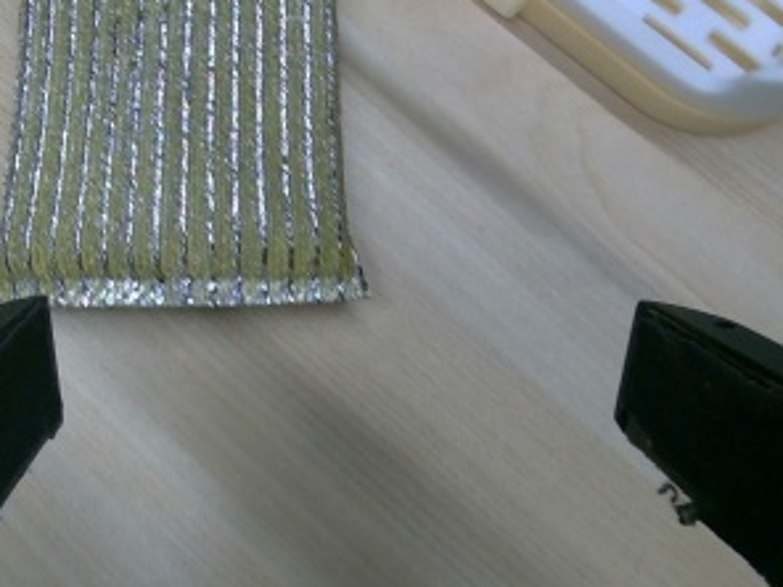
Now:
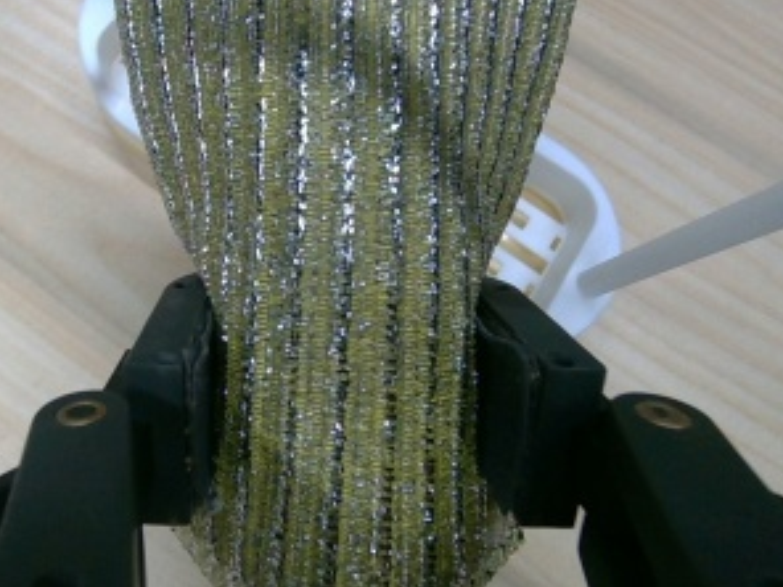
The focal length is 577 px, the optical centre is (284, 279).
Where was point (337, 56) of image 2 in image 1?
out of view
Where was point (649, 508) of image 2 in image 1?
on the gripper
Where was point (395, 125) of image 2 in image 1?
out of view
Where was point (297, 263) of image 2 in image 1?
out of view
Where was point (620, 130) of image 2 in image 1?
out of view
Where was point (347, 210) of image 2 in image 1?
out of view
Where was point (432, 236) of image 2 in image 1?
out of view
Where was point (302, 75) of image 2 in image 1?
out of view
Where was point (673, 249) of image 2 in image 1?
out of view
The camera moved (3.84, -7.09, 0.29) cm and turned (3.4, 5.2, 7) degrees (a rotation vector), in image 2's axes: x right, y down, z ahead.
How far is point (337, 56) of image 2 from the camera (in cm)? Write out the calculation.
Match in image 1: out of view, so can't triangulate
Estimated depth ≈ 7.1 cm
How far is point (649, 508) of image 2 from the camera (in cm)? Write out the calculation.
Match in image 1: it moves with the camera, so can't triangulate
Estimated depth ≈ 5.5 cm
